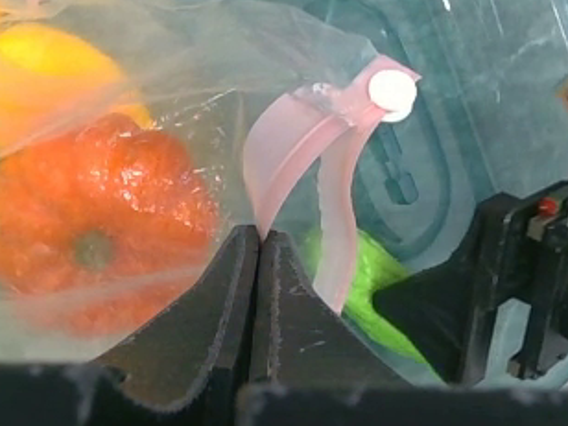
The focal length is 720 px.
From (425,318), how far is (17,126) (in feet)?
0.72

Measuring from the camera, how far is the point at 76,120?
0.852ft

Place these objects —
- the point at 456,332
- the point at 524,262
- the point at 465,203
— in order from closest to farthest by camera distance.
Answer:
1. the point at 524,262
2. the point at 456,332
3. the point at 465,203

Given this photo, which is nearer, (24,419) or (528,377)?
(24,419)

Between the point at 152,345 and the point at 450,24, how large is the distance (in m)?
0.46

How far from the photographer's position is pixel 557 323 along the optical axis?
338 millimetres

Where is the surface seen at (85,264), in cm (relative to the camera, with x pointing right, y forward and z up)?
(-7.1, 26.0, -1.8)

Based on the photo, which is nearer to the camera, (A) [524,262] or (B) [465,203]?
(A) [524,262]

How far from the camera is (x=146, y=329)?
0.305ft

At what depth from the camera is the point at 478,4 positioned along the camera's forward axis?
0.51m

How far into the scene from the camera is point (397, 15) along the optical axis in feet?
1.56

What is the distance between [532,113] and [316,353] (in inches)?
19.76

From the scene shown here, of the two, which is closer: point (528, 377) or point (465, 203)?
point (528, 377)

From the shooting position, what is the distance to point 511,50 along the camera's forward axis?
52.8 centimetres

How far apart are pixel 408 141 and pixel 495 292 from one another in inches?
6.89

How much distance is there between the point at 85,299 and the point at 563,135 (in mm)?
428

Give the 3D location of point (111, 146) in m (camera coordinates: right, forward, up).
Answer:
(-0.061, 0.254, 0.024)

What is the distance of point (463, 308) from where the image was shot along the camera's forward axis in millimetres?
351

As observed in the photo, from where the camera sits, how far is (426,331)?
14.74 inches

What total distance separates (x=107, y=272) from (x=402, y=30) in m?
0.30

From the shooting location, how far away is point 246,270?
0.12 m

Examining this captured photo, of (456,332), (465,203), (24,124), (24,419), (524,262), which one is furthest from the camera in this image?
(465,203)

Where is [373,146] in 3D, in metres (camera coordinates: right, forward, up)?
(0.059, 0.472, 0.044)
